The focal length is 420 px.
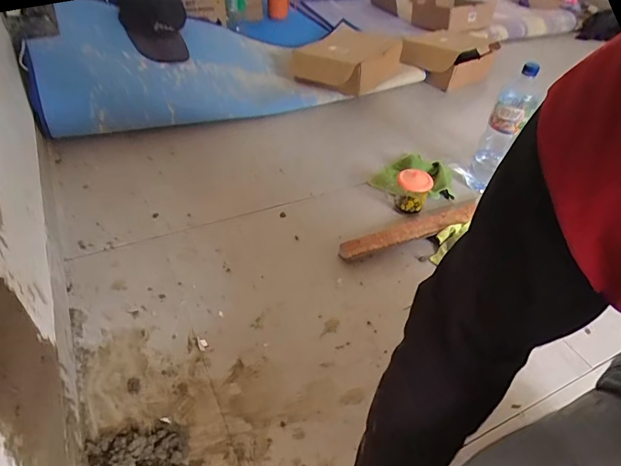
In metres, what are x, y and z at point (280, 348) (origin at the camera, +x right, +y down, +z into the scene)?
(-0.051, 0.197, 0.721)

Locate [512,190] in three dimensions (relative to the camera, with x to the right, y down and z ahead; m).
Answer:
(0.147, -0.031, 0.308)

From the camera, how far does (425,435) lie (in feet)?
1.257

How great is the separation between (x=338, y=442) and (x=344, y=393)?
3.04 inches

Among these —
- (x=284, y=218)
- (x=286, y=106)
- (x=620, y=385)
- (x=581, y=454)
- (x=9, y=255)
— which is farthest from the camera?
(x=286, y=106)

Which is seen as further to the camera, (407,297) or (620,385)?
(407,297)

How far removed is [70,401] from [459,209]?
83.6 centimetres

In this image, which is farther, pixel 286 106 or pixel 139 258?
pixel 286 106

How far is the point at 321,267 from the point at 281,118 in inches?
24.45

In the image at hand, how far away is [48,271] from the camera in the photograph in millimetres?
672

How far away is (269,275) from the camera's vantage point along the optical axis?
83.8cm

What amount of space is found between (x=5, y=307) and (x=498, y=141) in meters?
1.057

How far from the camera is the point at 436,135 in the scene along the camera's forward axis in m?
1.560

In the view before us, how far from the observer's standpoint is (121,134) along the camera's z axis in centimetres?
115.0

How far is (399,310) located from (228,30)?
51.92 inches

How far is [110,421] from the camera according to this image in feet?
1.992

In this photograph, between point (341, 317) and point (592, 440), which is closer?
point (592, 440)

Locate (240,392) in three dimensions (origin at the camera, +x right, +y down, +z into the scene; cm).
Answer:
(-10.8, 24.7, 65.6)

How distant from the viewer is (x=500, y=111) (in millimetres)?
980

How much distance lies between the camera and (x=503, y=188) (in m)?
0.311

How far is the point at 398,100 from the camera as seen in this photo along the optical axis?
152.2 centimetres

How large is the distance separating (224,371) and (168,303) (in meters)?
0.178

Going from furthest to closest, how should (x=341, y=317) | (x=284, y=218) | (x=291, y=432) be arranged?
(x=284, y=218) → (x=341, y=317) → (x=291, y=432)
